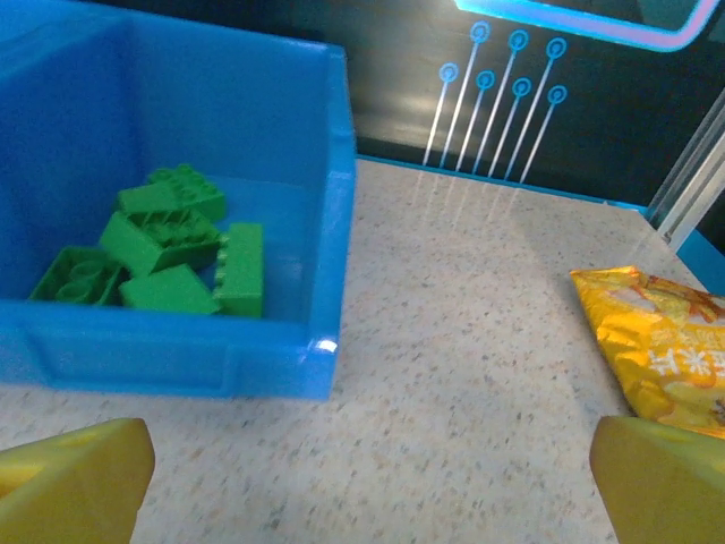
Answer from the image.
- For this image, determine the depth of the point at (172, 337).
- The point at (172, 337) sits about 16.2 centimetres away.
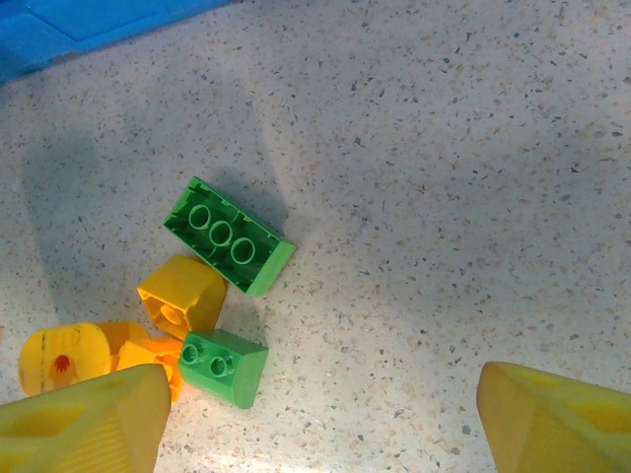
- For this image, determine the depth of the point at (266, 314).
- The point at (266, 314) sits about 20.1 centimetres away.
